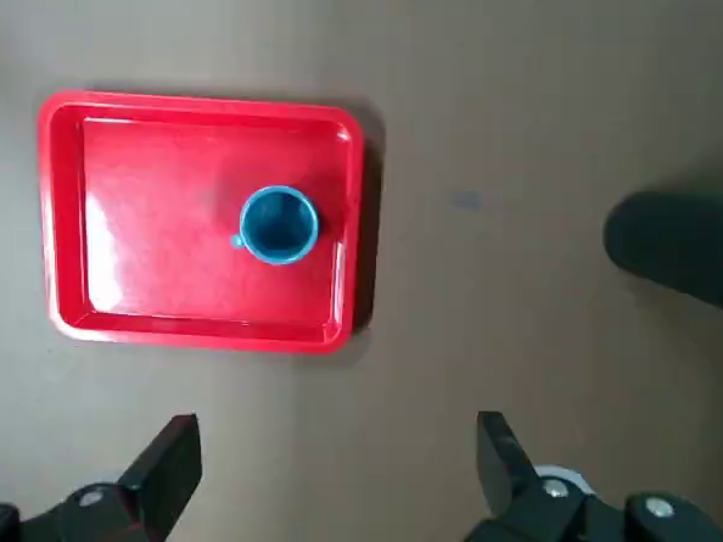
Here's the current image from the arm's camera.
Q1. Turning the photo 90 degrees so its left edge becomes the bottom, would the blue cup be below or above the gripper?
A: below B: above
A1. A

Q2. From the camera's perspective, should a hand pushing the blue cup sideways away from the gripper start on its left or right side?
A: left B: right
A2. B

